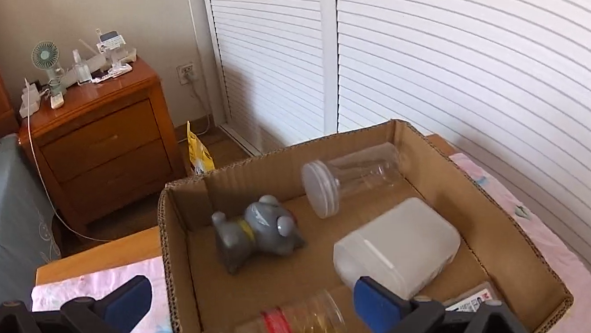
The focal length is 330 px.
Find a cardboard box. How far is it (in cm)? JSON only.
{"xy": [208, 301], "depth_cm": 26.0}
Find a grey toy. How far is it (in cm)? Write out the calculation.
Location: (267, 226)
Opposite edges: (217, 245), (295, 218)
Apparent size = √((295 − 217)² + (245 − 218)²) = 83 px
Actual size ≈ 6.7 cm
Depth = focal length × actual size ÷ apparent size = 330 × 6.7 ÷ 83 = 26.6 cm
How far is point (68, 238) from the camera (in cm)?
101.5
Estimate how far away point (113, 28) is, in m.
1.059
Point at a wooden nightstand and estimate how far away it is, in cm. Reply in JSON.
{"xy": [106, 149], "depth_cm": 94.5}
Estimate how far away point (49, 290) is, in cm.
29.4
